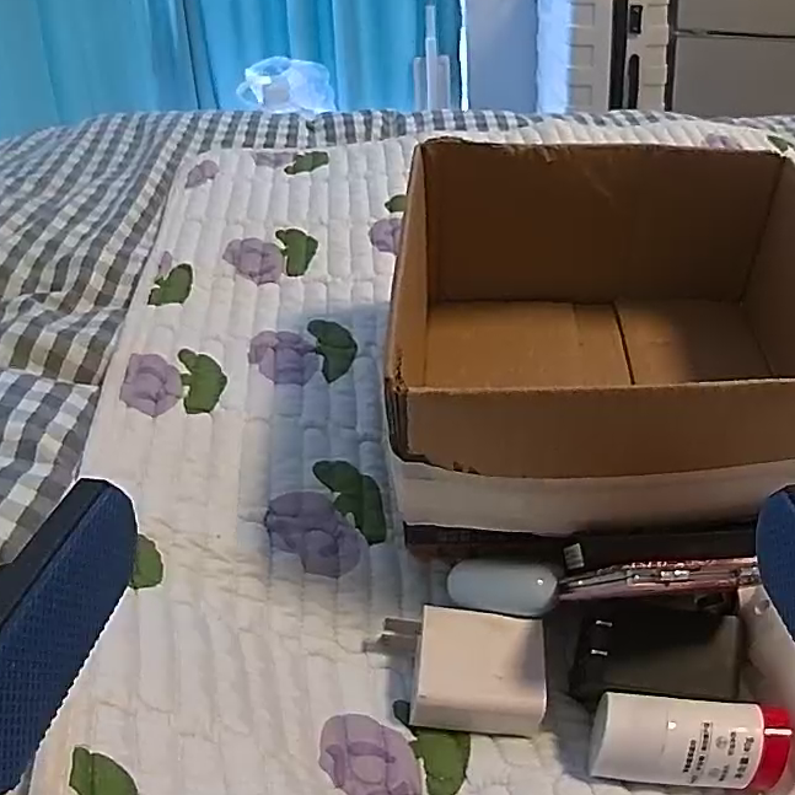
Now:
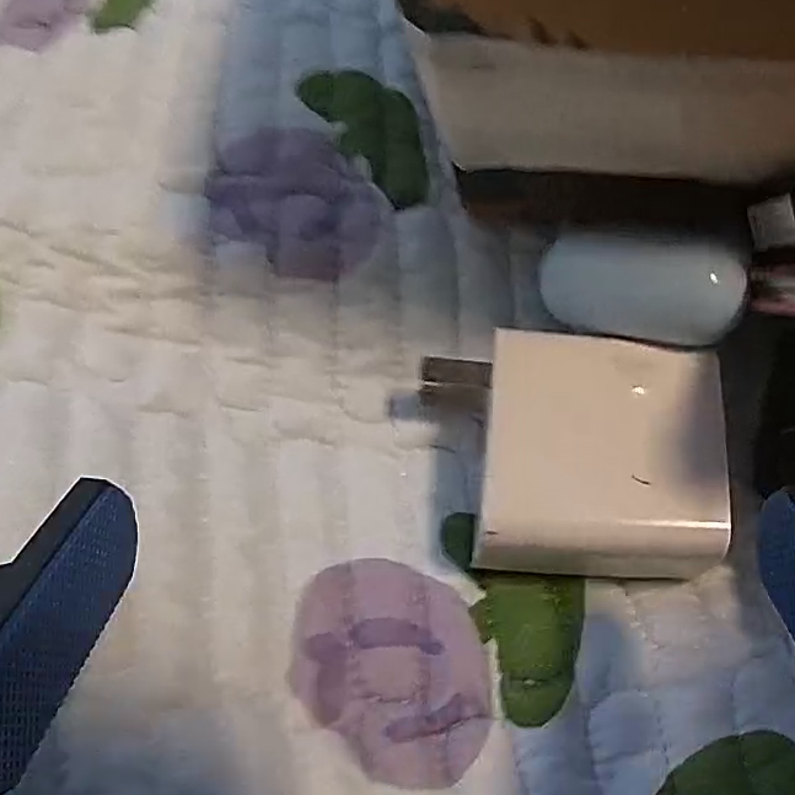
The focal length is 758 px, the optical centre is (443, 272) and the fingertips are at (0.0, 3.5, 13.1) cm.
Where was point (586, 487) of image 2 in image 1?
[472, 681]
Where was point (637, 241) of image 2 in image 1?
[500, 564]
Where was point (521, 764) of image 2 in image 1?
out of view
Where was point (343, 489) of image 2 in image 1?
[340, 684]
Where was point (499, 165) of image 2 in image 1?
[429, 524]
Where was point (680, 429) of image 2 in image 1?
[520, 656]
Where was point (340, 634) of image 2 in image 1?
[342, 748]
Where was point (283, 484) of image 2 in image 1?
[310, 677]
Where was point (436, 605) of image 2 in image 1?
[391, 740]
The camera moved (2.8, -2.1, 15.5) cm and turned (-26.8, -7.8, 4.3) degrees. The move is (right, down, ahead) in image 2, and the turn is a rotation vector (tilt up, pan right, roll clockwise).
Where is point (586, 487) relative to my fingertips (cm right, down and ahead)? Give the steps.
In image 1: (472, 681)
Lens distortion: too large to triangulate
Depth ≈ 14.0 cm
Right of the camera ≈ 2.8 cm
Down from the camera ≈ 4.1 cm
From the fingertips = (right, down, depth) − fingertips = (2.8, 4.1, 14.0) − (0.0, 3.5, 13.1) = (2.8, 0.6, 0.9) cm
Is that point where the fingertips would close? maybe
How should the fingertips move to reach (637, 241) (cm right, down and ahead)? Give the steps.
In image 1: (500, 564)
Lens distortion: too large to triangulate
Depth ≈ 16.6 cm
Right of the camera = (x − centre x) × depth / focal length = (637 − 443) × 16.6 / 758 = 4.2 cm
Down from the camera = (y − centre y) × depth / focal length = (241 − 272) × 16.6 / 758 = -0.7 cm
From the fingertips = (right, down, depth) − fingertips = (4.2, -0.7, 16.6) − (0.0, 3.5, 13.1) = (4.2, -4.2, 3.5) cm
Is that point where the fingertips would close? no
